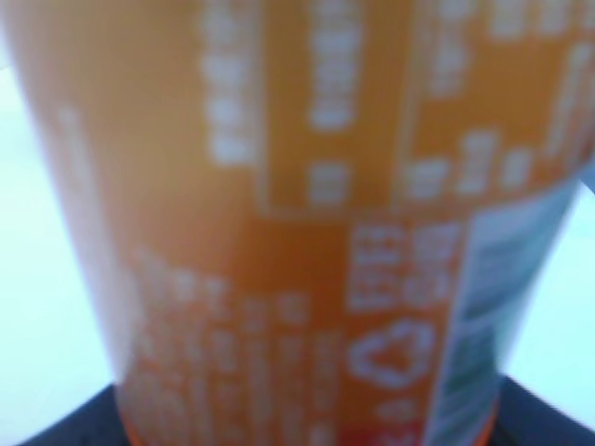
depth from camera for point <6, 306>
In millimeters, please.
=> 203
